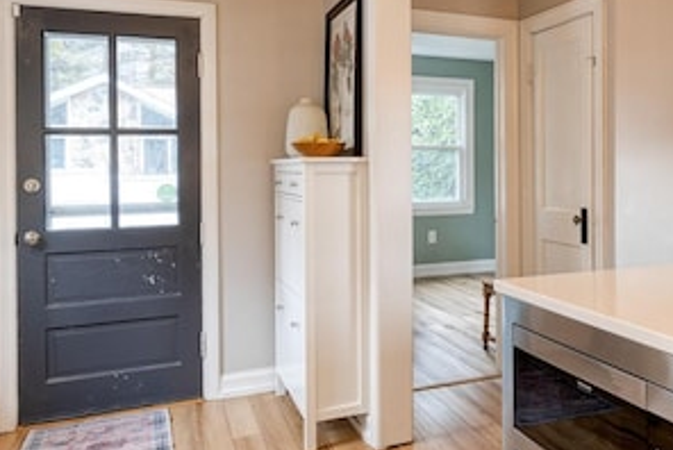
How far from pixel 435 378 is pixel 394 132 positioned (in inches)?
64.3

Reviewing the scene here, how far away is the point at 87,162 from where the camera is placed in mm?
3346

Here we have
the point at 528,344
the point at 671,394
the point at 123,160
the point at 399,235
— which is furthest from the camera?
the point at 123,160

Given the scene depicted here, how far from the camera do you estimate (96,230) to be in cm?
338

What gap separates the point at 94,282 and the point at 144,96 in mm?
922

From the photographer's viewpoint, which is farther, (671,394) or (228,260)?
(228,260)

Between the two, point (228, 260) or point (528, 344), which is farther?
point (228, 260)

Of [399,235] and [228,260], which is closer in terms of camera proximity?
[399,235]

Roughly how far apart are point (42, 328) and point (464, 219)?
4.67 metres

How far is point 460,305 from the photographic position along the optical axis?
554 centimetres

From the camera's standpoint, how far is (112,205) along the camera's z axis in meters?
3.38

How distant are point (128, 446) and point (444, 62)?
16.7 ft

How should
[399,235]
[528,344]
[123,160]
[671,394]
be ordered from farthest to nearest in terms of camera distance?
[123,160] > [399,235] > [528,344] > [671,394]

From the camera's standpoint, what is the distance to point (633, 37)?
294cm

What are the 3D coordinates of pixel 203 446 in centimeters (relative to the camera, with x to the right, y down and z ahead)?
(-53, 93, 303)

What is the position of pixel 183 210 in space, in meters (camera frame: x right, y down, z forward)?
(-0.73, -0.09, 3.45)

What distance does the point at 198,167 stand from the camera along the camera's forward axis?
3.45 metres

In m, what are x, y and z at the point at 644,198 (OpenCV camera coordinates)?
(1.55, -0.12, 3.02)

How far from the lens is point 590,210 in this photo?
318 centimetres

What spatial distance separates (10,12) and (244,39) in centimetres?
101

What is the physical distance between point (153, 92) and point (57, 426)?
161 centimetres

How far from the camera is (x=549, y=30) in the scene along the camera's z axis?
3.46 m

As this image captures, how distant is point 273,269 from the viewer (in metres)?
3.56
